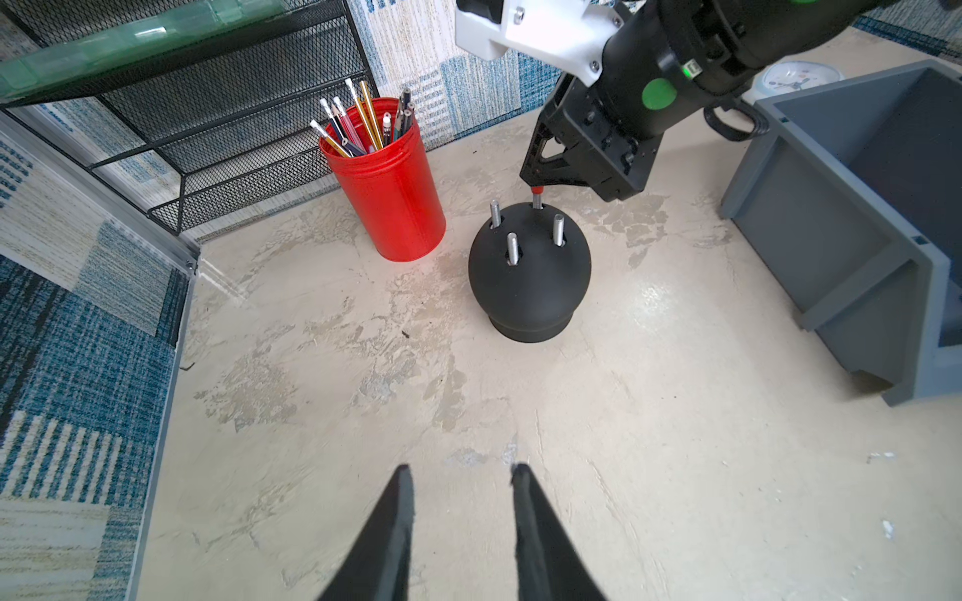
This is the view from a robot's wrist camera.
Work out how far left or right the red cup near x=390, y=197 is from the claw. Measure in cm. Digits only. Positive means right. -8.2
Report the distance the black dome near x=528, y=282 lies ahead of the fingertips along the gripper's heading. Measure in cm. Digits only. 18.9
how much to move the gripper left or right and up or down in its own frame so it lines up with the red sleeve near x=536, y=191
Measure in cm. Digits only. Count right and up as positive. 6.0, 3.1
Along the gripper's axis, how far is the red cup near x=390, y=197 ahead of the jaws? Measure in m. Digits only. 0.311
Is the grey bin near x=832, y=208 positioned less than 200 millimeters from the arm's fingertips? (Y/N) N.
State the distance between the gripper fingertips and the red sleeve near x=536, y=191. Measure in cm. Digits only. 23.8
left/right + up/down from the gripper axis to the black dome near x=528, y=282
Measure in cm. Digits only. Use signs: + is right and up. 5.2, -3.1
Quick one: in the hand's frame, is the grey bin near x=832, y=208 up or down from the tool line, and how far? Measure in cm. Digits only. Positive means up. 2.2
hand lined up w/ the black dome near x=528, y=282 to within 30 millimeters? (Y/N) N.
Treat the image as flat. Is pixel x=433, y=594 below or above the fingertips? Below.
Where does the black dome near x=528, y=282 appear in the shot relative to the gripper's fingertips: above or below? Above.
